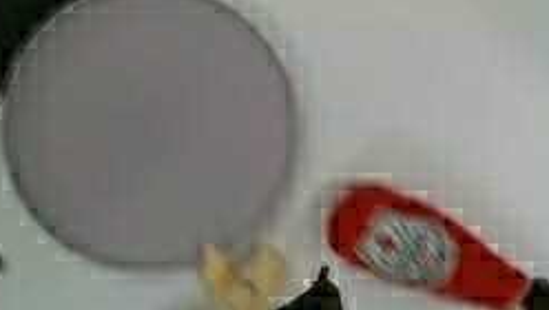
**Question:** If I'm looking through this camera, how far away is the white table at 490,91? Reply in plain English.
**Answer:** The white table at 490,91 is at a depth of 58.9 cm.

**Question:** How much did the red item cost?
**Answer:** I can't tell its price from the photo.

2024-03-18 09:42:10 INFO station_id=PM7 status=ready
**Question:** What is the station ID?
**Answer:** PM7

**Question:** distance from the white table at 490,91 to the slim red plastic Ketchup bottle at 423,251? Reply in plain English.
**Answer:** A string stretched from the white table at 490,91 to the slim red plastic Ketchup bottle at 423,251 would measure 15.3 cm.

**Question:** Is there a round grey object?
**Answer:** Yes, there is a round grey object in view.

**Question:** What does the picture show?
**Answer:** A blurry view of a white surface with a round grey disc, a red item with a pale label, a small yellowish object and a dark shape at the bottom edge.

